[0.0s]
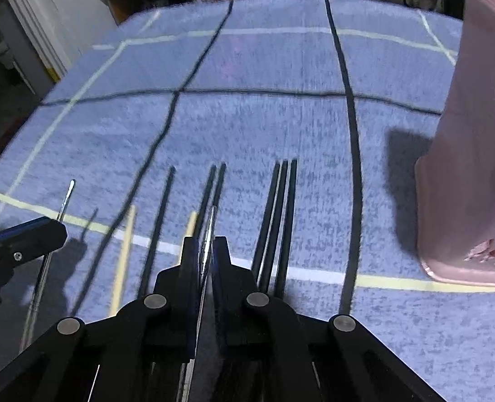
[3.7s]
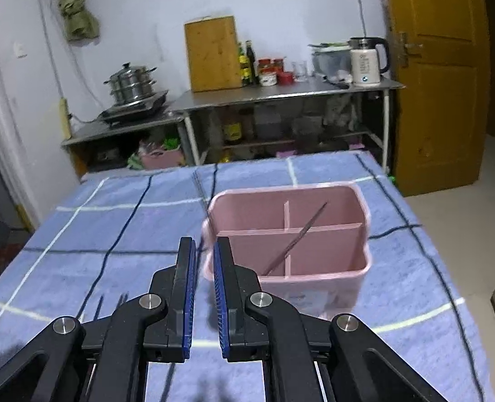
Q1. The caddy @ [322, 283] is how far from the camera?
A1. Approximately 22.1 cm

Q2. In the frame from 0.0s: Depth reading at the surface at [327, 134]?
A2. Approximately 20.9 cm

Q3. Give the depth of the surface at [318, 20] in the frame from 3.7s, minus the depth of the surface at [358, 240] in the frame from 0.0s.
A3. 121.0 cm

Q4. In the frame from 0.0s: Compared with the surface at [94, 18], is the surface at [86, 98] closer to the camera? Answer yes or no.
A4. Yes

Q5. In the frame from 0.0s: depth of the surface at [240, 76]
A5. Approximately 26.7 cm

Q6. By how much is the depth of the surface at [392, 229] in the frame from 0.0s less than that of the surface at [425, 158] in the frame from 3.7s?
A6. 128.2 cm

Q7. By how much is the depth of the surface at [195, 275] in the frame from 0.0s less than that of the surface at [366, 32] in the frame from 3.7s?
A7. 129.8 cm

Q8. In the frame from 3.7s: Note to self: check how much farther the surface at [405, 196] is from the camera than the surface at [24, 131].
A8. Approximately 56.4 cm

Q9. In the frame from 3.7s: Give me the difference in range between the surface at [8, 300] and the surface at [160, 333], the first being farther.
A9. Approximately 25.9 cm

